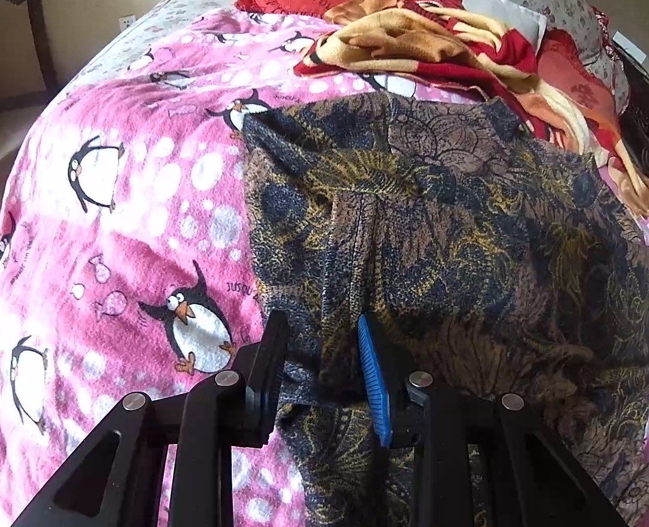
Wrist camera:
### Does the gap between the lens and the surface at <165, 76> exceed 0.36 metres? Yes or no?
no

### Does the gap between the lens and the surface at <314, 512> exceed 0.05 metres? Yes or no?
yes

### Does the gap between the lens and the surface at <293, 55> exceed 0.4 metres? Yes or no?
no

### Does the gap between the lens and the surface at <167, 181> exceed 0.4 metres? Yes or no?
no

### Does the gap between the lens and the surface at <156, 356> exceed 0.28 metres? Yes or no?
no

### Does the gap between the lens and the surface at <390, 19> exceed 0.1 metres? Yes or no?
yes

